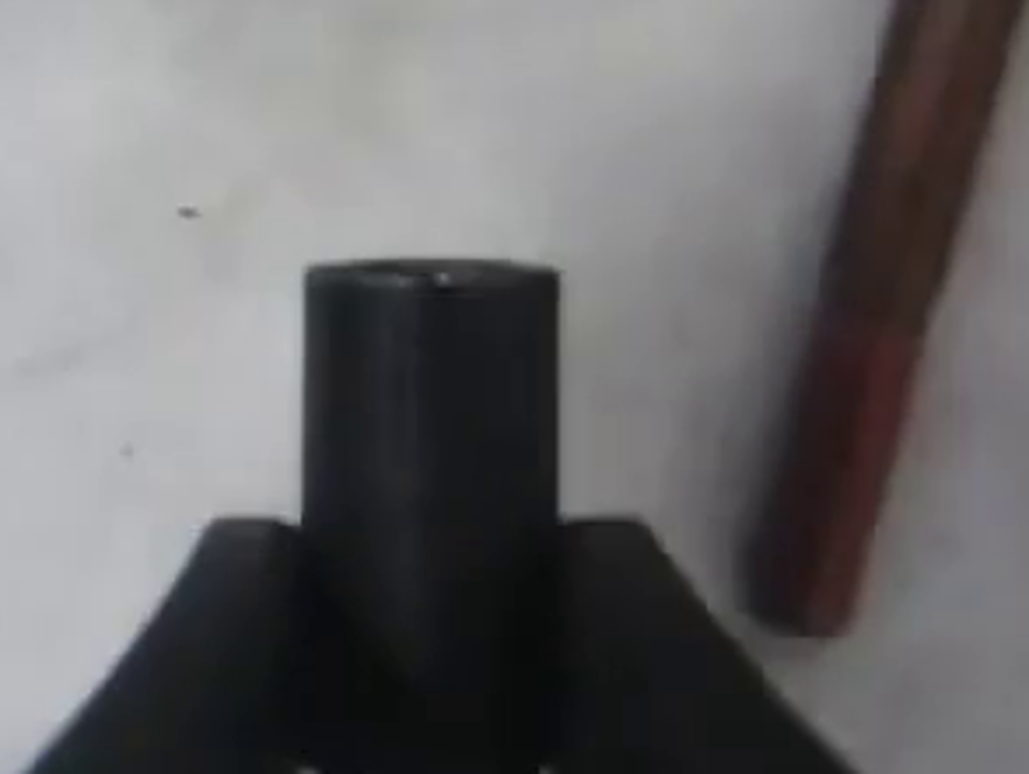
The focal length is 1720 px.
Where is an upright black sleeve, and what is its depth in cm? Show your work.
Position in the image: (428, 457)
Endpoints: (302, 528), (558, 528)
Apparent size = 558 - 302 = 256 px
Actual size ≈ 1.7 cm
Distance from the camera = focal length · actual size / apparent size = 1720 · 1.7 / 256 = 11.4 cm
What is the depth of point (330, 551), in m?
0.114
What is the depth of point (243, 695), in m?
0.092
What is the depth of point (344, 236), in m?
0.146
